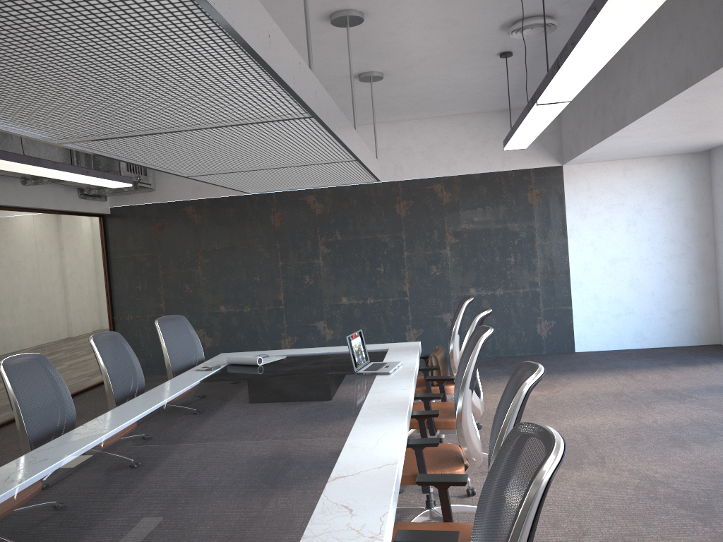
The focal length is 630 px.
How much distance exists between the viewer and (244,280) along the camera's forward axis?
29.7 feet

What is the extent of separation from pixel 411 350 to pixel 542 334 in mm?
3872

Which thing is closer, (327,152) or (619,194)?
(327,152)

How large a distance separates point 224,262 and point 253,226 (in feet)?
2.23

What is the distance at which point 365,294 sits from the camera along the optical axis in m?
8.85

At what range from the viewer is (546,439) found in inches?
59.2

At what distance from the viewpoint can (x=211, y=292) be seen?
29.9ft

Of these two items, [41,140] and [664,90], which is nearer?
[41,140]

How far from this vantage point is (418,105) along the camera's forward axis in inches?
305

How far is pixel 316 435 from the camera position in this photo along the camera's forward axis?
3.07 meters

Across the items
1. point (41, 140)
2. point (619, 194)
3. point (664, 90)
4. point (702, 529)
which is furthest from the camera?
point (619, 194)

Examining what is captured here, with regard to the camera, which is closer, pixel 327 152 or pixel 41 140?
pixel 41 140

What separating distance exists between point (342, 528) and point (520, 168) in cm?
720

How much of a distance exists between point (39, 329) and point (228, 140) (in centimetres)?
538

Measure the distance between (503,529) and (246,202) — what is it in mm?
8004

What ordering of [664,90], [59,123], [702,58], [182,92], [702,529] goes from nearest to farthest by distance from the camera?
[182,92] < [59,123] < [702,529] < [702,58] < [664,90]

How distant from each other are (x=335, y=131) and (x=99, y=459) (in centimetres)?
208

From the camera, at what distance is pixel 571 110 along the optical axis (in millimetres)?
7679

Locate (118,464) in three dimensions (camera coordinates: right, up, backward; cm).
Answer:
(-111, -89, -288)

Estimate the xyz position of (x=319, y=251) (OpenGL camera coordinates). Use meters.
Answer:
(-0.60, 0.28, -8.90)

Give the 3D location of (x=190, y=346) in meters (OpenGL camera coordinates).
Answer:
(-1.57, -0.70, -5.78)

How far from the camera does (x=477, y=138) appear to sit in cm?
856

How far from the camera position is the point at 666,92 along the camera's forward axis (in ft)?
15.1
